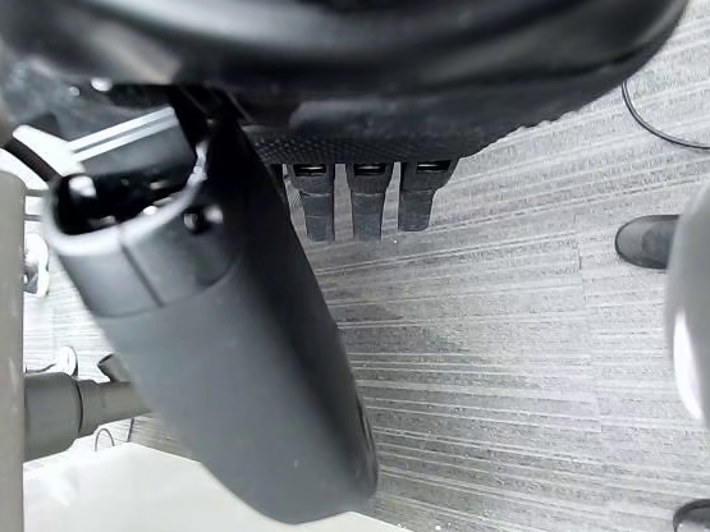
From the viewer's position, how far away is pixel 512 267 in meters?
0.608

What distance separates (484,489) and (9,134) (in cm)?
72.3

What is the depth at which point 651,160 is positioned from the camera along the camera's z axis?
520 mm

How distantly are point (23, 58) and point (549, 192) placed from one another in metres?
0.634

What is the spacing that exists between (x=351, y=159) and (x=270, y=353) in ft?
0.173

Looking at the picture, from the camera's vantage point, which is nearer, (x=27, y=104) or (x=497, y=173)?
(x=27, y=104)

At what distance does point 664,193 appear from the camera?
0.511m

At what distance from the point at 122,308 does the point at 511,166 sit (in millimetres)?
645

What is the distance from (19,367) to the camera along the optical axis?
23.4 centimetres

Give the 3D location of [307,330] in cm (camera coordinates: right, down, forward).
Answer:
(-0.8, 1.1, 6.5)

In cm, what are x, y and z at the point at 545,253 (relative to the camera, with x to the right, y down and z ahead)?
(28.2, -1.7, 58.6)

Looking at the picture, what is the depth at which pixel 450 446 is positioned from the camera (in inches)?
25.53

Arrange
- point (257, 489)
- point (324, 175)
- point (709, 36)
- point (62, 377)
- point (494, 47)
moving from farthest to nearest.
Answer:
point (709, 36)
point (62, 377)
point (324, 175)
point (257, 489)
point (494, 47)

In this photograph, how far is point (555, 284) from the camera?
577mm

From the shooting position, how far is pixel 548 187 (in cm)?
58.5

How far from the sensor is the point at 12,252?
0.233 m

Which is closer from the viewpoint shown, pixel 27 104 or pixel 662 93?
pixel 27 104

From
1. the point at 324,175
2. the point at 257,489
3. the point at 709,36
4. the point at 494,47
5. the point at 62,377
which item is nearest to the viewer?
the point at 494,47

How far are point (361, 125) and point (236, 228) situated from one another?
0.029 meters

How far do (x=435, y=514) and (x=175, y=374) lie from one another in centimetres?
74.1

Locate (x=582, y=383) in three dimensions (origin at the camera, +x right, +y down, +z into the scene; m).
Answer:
(0.319, 0.165, 0.554)

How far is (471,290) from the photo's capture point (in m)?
0.641
